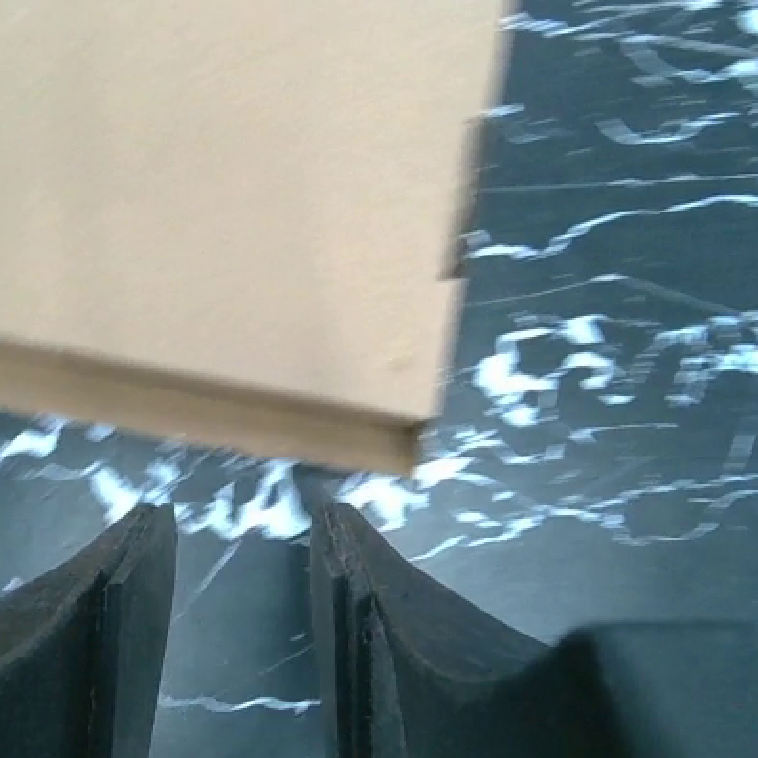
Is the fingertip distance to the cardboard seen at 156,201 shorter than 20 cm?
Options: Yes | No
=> Yes
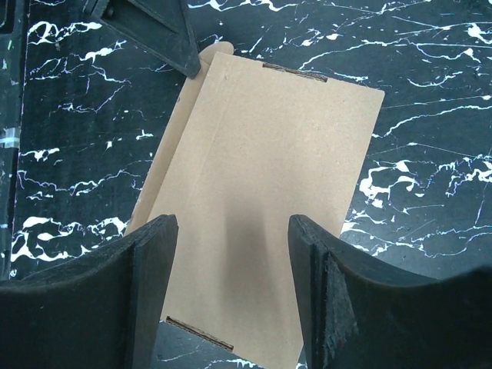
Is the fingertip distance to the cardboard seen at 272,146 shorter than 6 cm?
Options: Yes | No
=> No
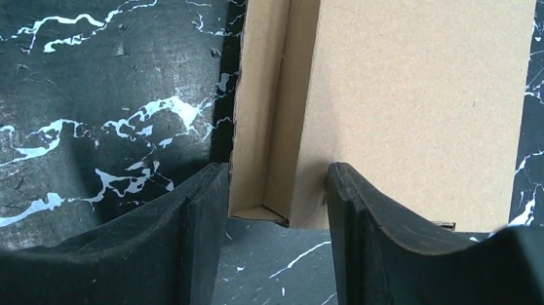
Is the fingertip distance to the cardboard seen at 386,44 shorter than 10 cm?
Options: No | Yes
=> Yes
